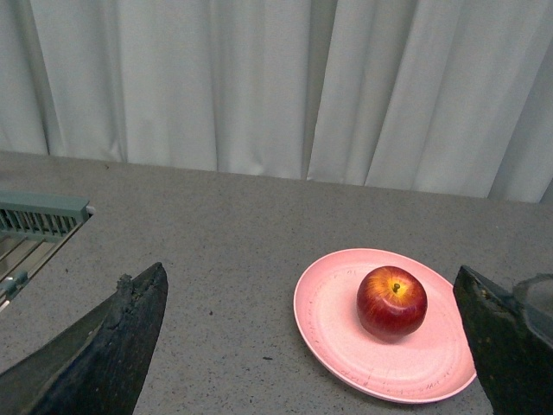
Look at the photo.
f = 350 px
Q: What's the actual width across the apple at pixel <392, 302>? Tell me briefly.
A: The width of the apple at pixel <392, 302> is 3.0 inches.
